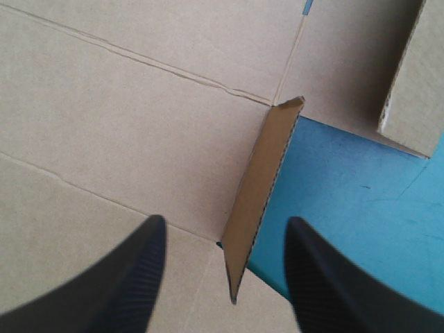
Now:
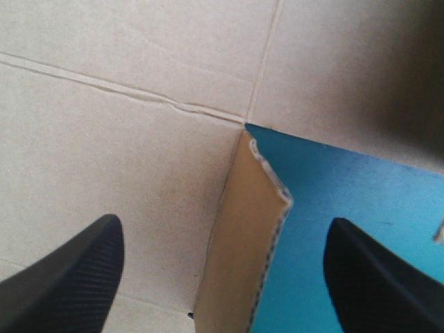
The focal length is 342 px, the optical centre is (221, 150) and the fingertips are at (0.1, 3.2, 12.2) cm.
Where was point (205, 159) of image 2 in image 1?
[241, 128]
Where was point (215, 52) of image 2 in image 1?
[257, 57]
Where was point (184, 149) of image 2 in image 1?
[228, 120]
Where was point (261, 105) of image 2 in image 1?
[283, 94]
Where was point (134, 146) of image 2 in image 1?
[195, 115]
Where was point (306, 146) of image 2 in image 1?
[312, 125]
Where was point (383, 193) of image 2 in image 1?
[363, 164]
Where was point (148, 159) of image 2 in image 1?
[203, 125]
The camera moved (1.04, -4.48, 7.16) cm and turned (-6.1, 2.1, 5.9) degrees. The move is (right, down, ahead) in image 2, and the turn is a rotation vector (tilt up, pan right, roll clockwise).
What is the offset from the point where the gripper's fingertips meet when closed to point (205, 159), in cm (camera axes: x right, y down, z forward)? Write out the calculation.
Same point in image 1: (241, 128)
Lens distortion: small
With the camera's turn undone = (241, 128) rotated by (6.1, -2.1, -5.9) degrees = (224, 90)
Parallax in y = 90 - 159 = -69 px
Pixels from centre = 90 - 150 = -60 px
Depth = (focal length * move down - pixels from centre * move ahead) / parallax = (342 * (-4.48) - (-60) * 7.16) / (-69) = (-1532.16 - (-429.6)) / (-69) = -1102.56 / (-69) = 16.0 cm
Right of the camera = (x - centre x) * depth / focal length = (205 - 221) * 16.0 / 342 = -0.7 cm
Down from the camera = (y - centre y) * depth / focal length = (159 - 150) * 16.0 / 342 = 0.4 cm
Offset = (right, down, depth) - fingertips = (-0.7, 0.4, 16.0) - (0.1, 3.2, 12.2) = (-0.8, -2.8, 3.8) cm
Between the fingers? no
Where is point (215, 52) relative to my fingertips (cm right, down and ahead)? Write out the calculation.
Same point in image 1: (257, 57)
Lens distortion: small
With the camera's turn undone = (257, 57) rotated by (6.1, -2.1, -5.9) degrees = (233, 14)
Parallax in y = 14 - 52 = -38 px
Pixels from centre = 14 - 150 = -136 px
Depth = (focal length * move down - pixels from centre * move ahead) / parallax = (342 * (-4.48) - (-136) * 7.16) / (-38) = (-1532.16 - (-973.76)) / (-38) = -558.4 / (-38) = 14.7 cm
Right of the camera = (x - centre x) * depth / focal length = (215 - 221) * 14.7 / 342 = -0.3 cm
Down from the camera = (y - centre y) * depth / focal length = (52 - 150) * 14.7 / 342 = -4.2 cm
Offset = (right, down, depth) - fingertips = (-0.3, -4.2, 14.7) - (0.1, 3.2, 12.2) = (-0.4, -7.4, 2.5) cm
Between the fingers? no
